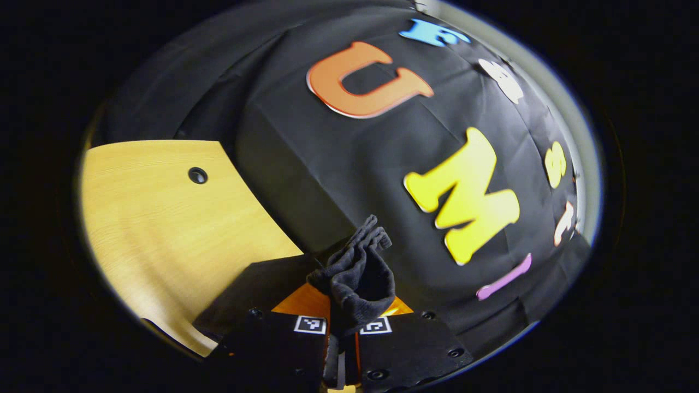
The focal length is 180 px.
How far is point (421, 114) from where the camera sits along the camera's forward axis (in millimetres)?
369

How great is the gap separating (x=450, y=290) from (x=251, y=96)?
0.97m

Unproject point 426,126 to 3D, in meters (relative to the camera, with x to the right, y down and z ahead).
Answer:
(0.195, -0.206, 0.373)

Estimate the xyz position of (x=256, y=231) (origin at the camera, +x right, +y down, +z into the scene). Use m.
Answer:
(-0.229, 0.091, 0.383)

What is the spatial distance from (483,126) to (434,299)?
65.7 cm

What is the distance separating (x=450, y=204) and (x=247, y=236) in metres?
0.50

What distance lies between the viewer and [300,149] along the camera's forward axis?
41.0cm

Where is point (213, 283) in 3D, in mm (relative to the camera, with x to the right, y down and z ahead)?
(-229, 160, 194)

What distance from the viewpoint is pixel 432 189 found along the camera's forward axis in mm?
396

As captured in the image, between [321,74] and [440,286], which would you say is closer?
[321,74]

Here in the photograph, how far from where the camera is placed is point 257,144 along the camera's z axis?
1.383 ft

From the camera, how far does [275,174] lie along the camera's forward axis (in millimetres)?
433

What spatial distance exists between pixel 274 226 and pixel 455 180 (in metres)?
0.50

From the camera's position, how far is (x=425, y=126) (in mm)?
374

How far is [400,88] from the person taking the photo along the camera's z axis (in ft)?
1.18

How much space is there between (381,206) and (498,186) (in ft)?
1.21

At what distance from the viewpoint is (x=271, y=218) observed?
46.3cm

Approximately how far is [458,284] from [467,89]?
72.3 cm

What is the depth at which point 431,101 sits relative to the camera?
14.14 inches
